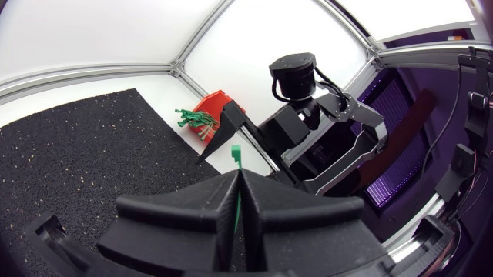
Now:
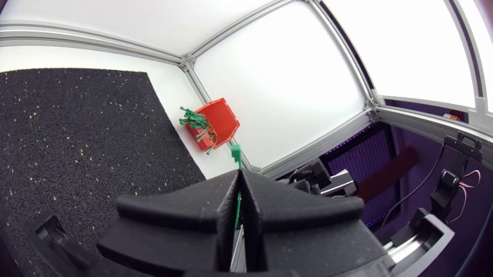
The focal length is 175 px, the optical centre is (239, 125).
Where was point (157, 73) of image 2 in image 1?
[147, 86]
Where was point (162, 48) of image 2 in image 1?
[147, 61]
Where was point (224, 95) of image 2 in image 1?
[222, 87]
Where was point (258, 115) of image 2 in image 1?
[262, 97]
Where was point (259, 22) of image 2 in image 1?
[233, 6]
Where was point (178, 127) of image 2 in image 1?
[180, 131]
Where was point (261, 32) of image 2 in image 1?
[239, 15]
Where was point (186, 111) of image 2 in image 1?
[182, 112]
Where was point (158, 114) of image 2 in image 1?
[155, 123]
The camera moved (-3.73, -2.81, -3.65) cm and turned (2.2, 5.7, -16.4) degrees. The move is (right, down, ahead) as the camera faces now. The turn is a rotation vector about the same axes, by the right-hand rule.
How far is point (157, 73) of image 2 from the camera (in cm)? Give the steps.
Match in image 1: (147, 86)
Lens distortion: too large to triangulate
Depth ≈ 59.5 cm
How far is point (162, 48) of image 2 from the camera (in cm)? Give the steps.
Match in image 1: (147, 61)
Lens distortion: too large to triangulate
Depth ≈ 64.6 cm
